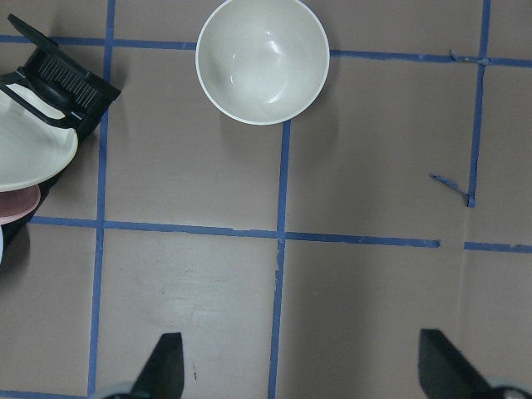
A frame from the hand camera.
so is the plate at (37, 150) left of the tool tip or what
True or false?
Answer:
True
How much farther forward along the gripper's axis is the plate at (37, 150) than the fingertips, in centimetres? Tell me briefly.
Answer:
30.9 cm in the pointing direction.
wrist view, how much up or down to line the jaws with the plate at (37, 150), in centimetres? Answer in a sentence.
Answer:
Jog 8.4 cm up.
